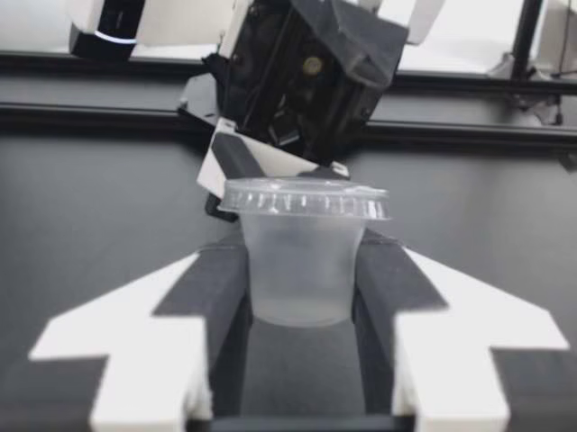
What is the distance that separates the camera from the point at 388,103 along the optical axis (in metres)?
0.692

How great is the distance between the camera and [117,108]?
0.613 meters

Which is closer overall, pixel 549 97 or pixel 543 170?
pixel 543 170

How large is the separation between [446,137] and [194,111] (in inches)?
10.39

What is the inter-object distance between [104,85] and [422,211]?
43.9cm

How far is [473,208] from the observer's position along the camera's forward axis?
500mm

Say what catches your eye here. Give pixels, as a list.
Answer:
- lid (305, 198)

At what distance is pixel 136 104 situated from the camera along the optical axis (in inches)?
26.00

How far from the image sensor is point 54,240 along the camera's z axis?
1.443 feet

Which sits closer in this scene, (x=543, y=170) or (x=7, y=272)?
(x=7, y=272)

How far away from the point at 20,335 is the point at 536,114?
603mm

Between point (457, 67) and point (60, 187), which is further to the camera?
point (457, 67)

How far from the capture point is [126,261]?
0.421 meters

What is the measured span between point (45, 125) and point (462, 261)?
45.1 cm

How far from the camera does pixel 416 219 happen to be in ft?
1.582

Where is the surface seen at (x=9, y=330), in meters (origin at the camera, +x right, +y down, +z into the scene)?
(-0.186, 0.074, 0.360)

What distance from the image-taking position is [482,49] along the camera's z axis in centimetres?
82.0

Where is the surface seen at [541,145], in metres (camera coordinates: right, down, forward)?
(0.248, -0.072, 0.607)
